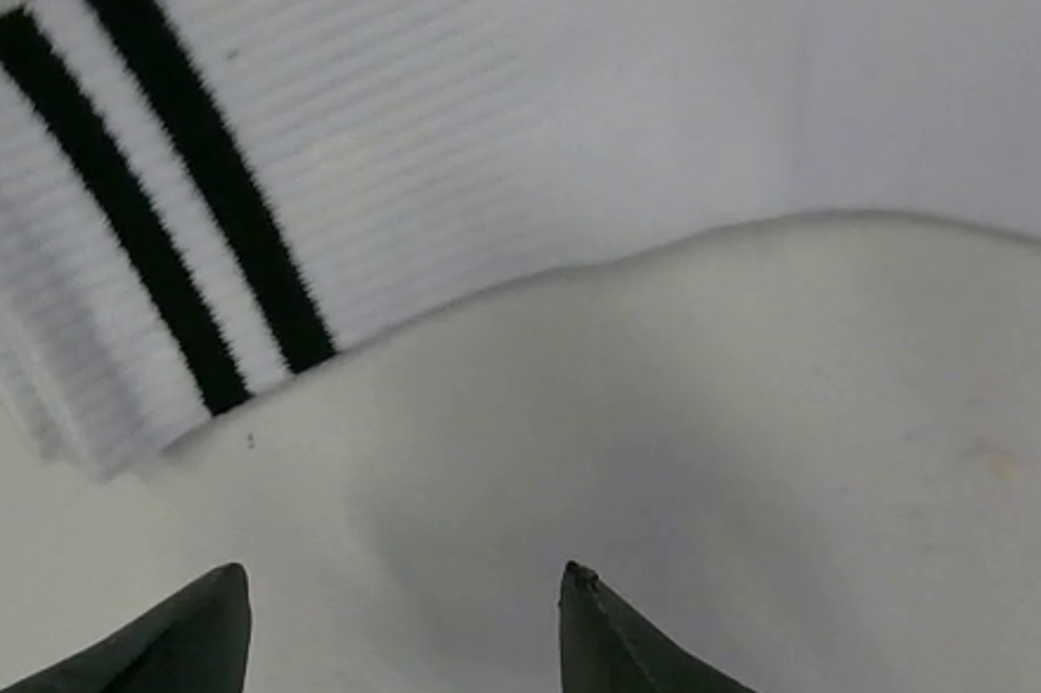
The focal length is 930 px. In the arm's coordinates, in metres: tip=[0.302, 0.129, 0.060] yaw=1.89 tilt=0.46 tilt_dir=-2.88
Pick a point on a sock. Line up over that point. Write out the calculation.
Sock: at (211, 147)
Where the gripper would land: (403, 473)
Offset right in the picture ~ -0.033 m
Offset up in the picture ~ 0.063 m
Picture right, in the arm's axes = (cos(yaw), sin(yaw)) = (cos(1.89), sin(1.89)) = (-0.314, 0.949)
Picture up, in the arm's axes = (-sin(yaw), cos(yaw)) = (-0.949, -0.314)
Move = offset right * picture right + offset up * picture up = -0.033 * (-0.314, 0.949) + 0.063 * (-0.949, -0.314) = (-0.049, -0.051) m
New position = tip + move = (0.302, 0.129) + (-0.049, -0.051) = (0.253, 0.078) m
Length of the move = sqrt((-0.049)**2 + (-0.051)**2) = 0.071 m
Lined up already (within 0.02 m)? 0.071 >= 0.02, so no
